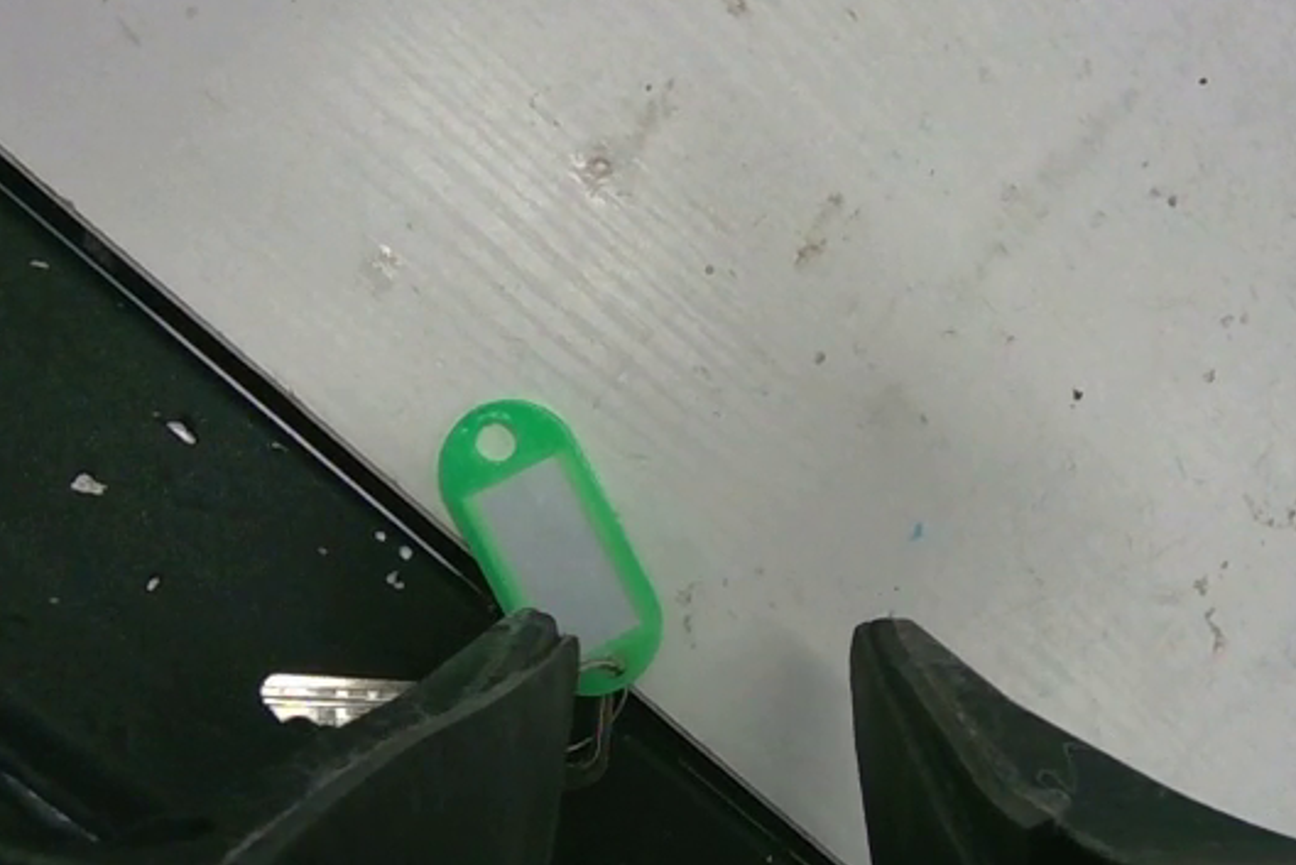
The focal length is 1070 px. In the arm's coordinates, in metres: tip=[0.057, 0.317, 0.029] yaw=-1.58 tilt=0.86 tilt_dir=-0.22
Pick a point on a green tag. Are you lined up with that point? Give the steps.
Green tag: pixel (525, 501)
Where the gripper would land if it went straight down: (673, 606)
Offset right in the picture ~ -0.024 m
Offset up in the picture ~ 0.018 m
Picture right, in the arm's axes = (cos(yaw), sin(yaw)) = (cos(-1.58), sin(-1.58)) = (-0.009, -1.000)
Picture up, in the arm's axes = (-sin(yaw), cos(yaw)) = (1.000, -0.009)
Move = offset right * picture right + offset up * picture up = -0.024 * (-0.009, -1.000) + 0.018 * (1.000, -0.009) = (0.018, 0.024) m
Goal = tip + move = (0.057, 0.317) + (0.018, 0.024) = (0.075, 0.341) m
Length of the move = sqrt(0.018**2 + 0.024**2) = 0.030 m
Lined up (within 0.02 m)? 0.030 >= 0.02, so no
